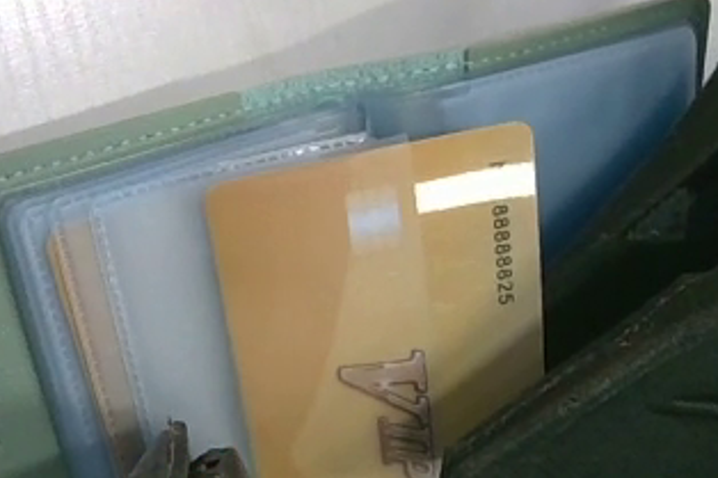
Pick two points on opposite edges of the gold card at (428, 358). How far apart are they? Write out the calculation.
Physical size ≈ 5.3 cm
Opposite edges: (243, 394), (539, 337)
Size in the image = sqrt((539 - 243)^2 + (394 - 337)^2) = 301 px
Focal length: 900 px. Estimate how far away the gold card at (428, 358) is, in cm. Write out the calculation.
Distance = focal length * physical size / size in the image = 900 * 5.3 / 301 = 15.8 cm
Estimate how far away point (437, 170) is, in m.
0.145
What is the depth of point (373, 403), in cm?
15.9
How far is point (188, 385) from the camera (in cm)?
15.1
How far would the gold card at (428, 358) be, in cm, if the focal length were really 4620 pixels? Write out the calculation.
Distance = focal length * physical size / size in the image = 4620 * 5.3 / 301 = 81.3 cm
